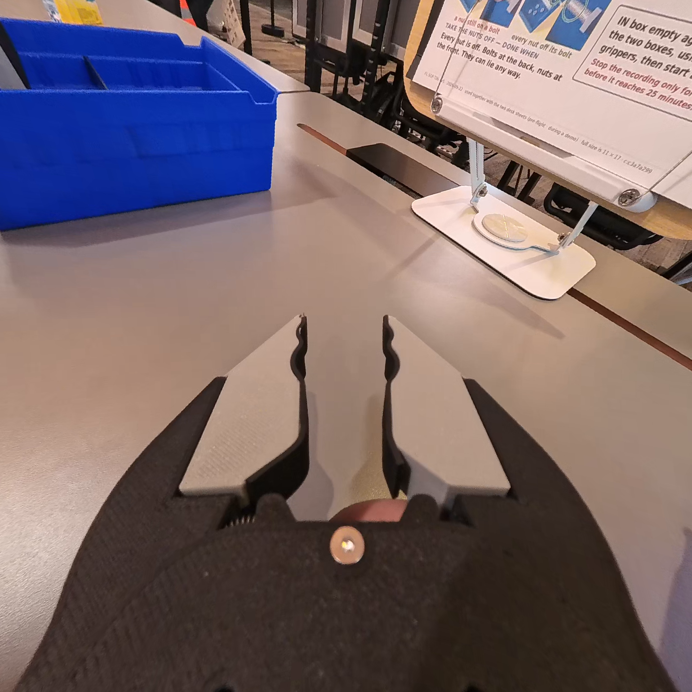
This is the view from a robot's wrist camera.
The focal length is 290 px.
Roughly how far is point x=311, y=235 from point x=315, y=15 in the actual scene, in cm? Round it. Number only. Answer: 91
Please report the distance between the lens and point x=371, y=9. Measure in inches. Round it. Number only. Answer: 27
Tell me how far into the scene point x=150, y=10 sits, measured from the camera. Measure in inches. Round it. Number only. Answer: 35
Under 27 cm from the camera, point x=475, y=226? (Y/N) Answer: N
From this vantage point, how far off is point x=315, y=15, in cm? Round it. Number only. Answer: 80
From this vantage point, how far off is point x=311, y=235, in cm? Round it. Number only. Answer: 33
